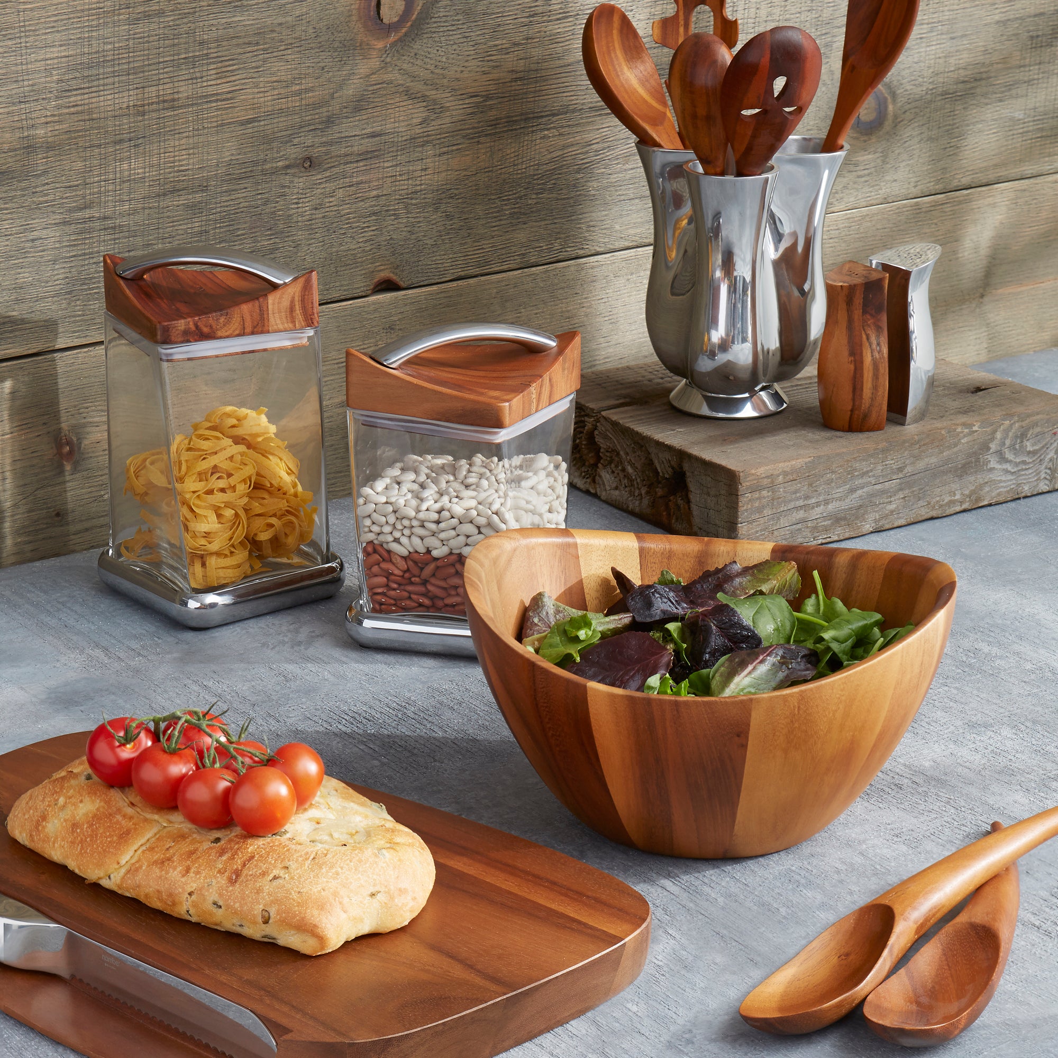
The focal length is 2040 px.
> The wooden canister lid at pixel (x=467, y=382) — how long is it?
0.14 m
> Width of the stainless steel utensil holder greater than 0.3 m? Return a boolean.
false
> Does the glass canister with beans at pixel (x=450, y=466) surpass 0.29 m in width? Return a boolean.
false
> Can you estimate how wide the glass storage canister at pixel (x=216, y=437) actually is?
0.14 m
> Checking: how far is the glass canister with beans at pixel (x=450, y=466) from my camera right now?
1.25 m
> Please, the length of the glass canister with beans at pixel (x=450, y=466)?
0.21 m
> What is the length of the glass storage canister at pixel (x=216, y=437) at its widest or tallest, whichever is longer?
0.24 m
